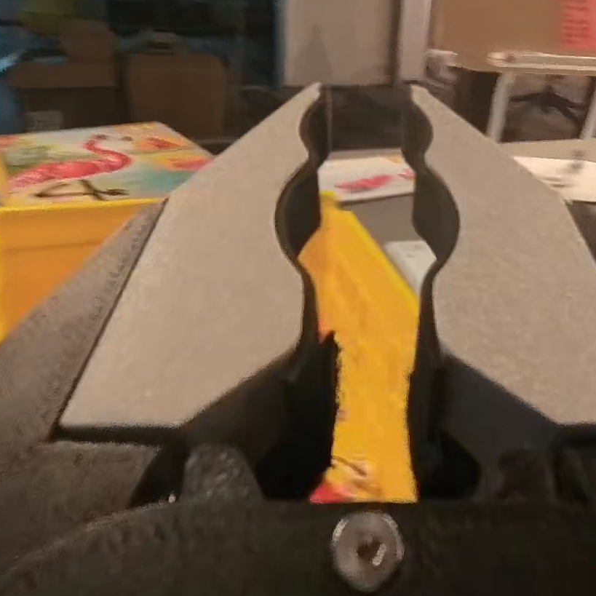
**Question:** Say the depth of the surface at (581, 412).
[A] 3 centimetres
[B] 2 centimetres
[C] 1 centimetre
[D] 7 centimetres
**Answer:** D

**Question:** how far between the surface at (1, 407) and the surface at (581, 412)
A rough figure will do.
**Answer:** 6 centimetres

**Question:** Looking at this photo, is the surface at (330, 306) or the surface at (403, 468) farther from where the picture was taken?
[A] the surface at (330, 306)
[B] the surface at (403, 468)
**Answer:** A

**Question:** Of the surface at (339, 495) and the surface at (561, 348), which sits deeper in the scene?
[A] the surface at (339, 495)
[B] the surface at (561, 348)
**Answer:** A

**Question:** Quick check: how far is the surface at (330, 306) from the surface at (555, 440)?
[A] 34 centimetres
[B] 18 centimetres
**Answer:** A

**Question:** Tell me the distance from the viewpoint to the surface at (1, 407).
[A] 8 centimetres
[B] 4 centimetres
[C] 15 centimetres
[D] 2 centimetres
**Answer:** A

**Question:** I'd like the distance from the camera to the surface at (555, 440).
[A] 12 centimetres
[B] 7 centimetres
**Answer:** B

